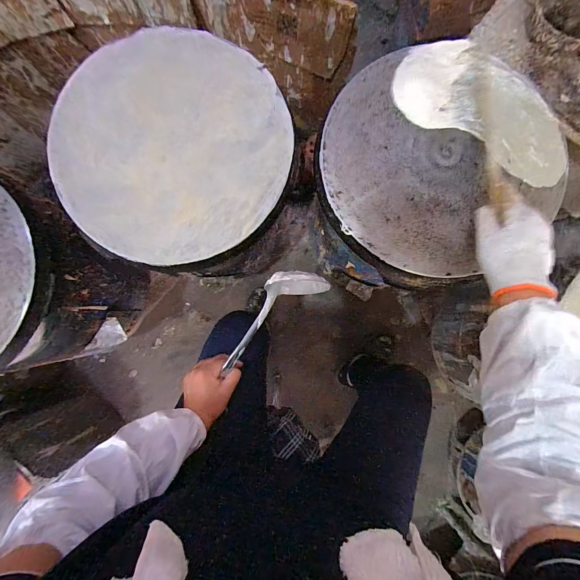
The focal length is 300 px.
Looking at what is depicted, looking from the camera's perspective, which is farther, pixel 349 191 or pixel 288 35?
pixel 288 35

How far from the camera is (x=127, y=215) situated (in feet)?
1.546

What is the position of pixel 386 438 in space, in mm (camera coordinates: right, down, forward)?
(201, 311, 622)

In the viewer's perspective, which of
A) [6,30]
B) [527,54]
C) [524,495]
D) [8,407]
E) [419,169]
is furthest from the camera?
[8,407]

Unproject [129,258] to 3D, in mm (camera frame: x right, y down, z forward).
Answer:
(-255, -50, 474)

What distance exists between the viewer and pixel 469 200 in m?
0.465

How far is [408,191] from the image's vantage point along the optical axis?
0.469 metres

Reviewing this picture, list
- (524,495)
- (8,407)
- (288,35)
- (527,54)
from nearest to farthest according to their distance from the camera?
(524,495) < (527,54) < (288,35) < (8,407)

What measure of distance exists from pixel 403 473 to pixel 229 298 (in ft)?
2.733

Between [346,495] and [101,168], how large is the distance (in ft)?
2.407

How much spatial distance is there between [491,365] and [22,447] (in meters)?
1.135

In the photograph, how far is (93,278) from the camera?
2.213 feet

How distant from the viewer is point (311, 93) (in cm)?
90.7

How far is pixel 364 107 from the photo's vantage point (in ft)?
1.612

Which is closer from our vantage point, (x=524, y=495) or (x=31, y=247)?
(x=524, y=495)

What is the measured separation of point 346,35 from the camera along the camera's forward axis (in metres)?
0.693

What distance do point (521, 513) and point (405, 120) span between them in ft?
1.723

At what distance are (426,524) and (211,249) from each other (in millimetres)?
1308

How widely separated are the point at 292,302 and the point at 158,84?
0.762 metres

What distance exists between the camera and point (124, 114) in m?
0.492

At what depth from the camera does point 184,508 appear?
0.450 m

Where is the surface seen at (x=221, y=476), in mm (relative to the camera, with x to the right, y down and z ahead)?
(-117, 318, 507)

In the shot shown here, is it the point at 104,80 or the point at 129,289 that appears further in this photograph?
the point at 129,289
